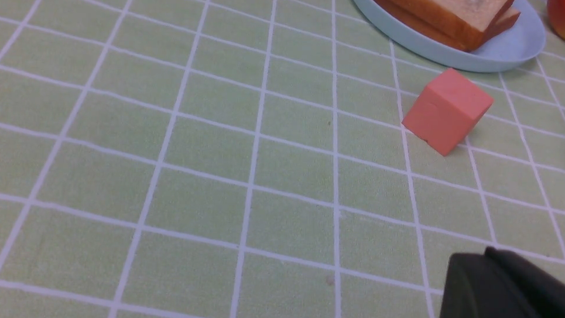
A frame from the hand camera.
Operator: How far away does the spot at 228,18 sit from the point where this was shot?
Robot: 36.7 cm
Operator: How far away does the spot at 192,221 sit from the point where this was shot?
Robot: 24.7 cm
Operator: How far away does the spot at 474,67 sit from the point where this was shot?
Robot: 40.6 cm
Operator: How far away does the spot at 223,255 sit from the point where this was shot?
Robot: 24.0 cm
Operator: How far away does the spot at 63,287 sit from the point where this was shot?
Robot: 20.8 cm
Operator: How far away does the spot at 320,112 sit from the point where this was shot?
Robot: 32.8 cm
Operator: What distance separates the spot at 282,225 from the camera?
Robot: 26.0 cm
